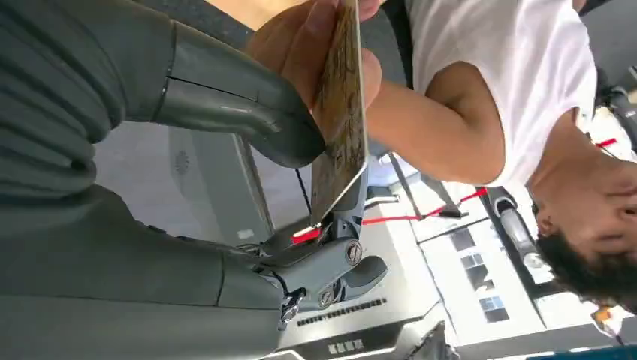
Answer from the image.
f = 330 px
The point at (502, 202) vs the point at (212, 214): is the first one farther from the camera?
Yes.
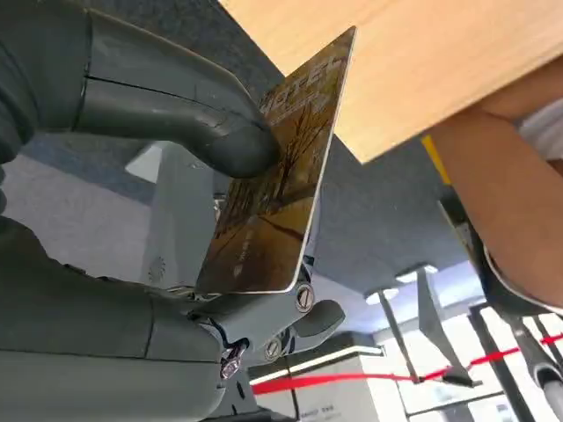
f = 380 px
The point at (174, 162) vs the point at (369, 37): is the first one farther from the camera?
Yes.
